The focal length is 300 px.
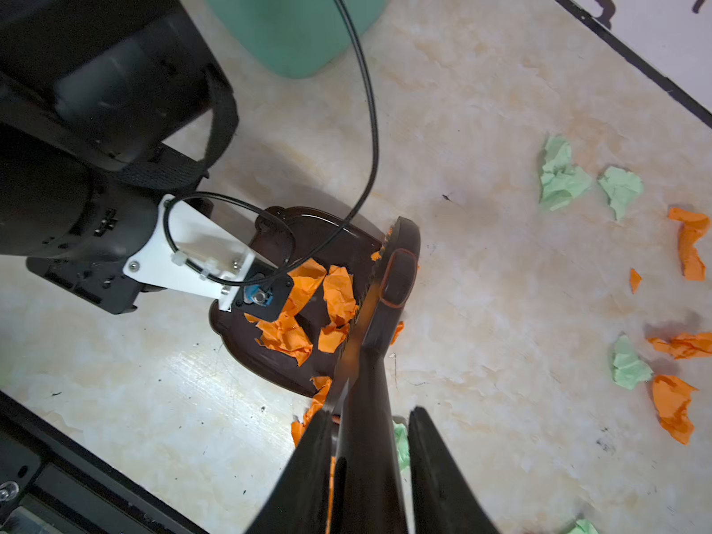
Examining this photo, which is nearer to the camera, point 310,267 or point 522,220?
point 310,267

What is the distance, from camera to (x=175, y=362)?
1.049 ft

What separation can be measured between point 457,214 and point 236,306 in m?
0.256

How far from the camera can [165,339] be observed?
0.320 meters

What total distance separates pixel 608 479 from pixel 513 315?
20.7cm

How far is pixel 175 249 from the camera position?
0.602 ft

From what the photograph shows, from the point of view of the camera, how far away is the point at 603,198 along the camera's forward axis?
35.7cm

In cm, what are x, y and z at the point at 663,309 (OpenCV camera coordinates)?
(38.1, 4.9, 35.5)

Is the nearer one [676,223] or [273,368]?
[273,368]

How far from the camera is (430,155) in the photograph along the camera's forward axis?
13.56 inches

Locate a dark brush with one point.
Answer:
(394, 277)

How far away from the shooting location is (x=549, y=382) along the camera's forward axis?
34.2cm

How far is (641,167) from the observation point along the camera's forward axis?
362 millimetres

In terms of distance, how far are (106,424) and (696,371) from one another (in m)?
0.665

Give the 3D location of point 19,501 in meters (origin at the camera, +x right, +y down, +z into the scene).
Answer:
(-0.312, 0.204, 0.304)

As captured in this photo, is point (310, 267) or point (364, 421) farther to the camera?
point (310, 267)

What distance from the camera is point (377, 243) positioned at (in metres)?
0.332

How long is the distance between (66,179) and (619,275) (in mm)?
501
